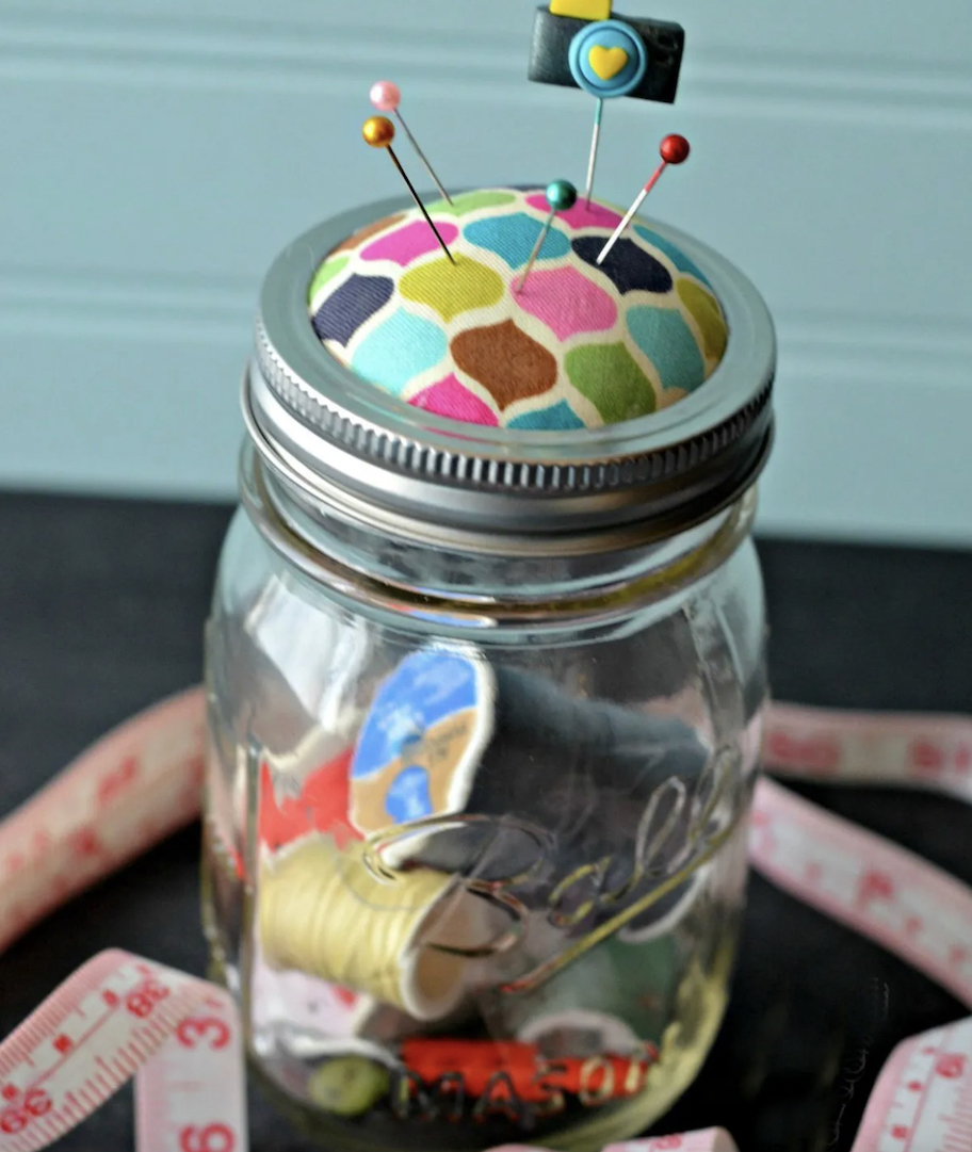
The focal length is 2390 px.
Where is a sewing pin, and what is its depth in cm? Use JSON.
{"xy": [384, 140], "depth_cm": 31.9}
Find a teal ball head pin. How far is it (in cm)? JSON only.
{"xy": [557, 204], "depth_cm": 32.0}
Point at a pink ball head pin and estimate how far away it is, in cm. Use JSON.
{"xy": [393, 103], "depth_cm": 32.6}
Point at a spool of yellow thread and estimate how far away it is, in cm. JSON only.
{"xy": [371, 926], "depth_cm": 34.9}
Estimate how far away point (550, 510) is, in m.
0.31
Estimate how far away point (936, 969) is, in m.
0.42
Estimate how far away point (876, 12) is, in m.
0.47
